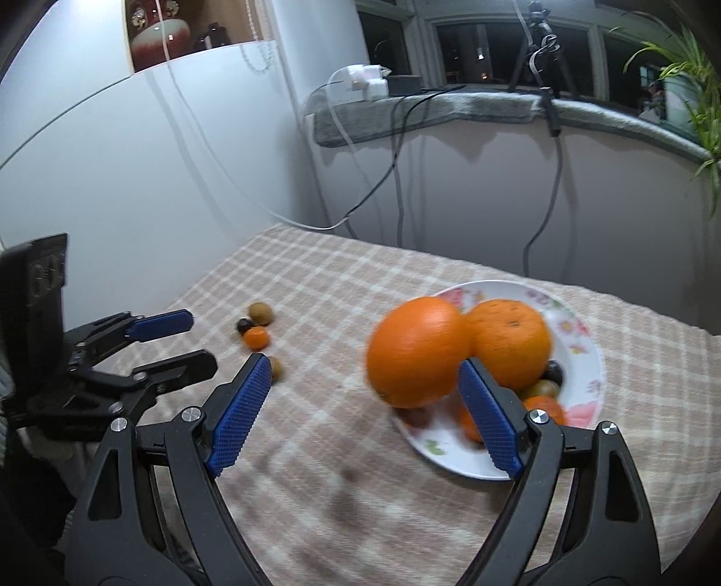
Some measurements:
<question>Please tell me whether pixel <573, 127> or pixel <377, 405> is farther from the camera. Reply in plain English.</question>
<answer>Between pixel <573, 127> and pixel <377, 405>, the more distant from the lens is pixel <573, 127>.</answer>
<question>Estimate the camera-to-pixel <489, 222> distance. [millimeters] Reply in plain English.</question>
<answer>Pixel <489, 222> has a depth from the camera of 429 mm.</answer>
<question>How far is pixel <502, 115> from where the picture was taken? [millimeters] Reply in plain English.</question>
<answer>Measured from the camera, pixel <502, 115> is 299 mm away.</answer>
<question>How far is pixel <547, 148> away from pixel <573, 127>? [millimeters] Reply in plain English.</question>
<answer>The estimated distance from pixel <573, 127> to pixel <547, 148> is 55 mm.</answer>
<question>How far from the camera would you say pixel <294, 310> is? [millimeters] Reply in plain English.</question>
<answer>Pixel <294, 310> appears at a camera distance of 325 mm.</answer>
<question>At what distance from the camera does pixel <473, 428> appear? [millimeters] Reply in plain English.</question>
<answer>Pixel <473, 428> has a depth from the camera of 152 mm.</answer>
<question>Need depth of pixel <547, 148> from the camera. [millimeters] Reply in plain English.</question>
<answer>The depth of pixel <547, 148> is 292 mm.</answer>
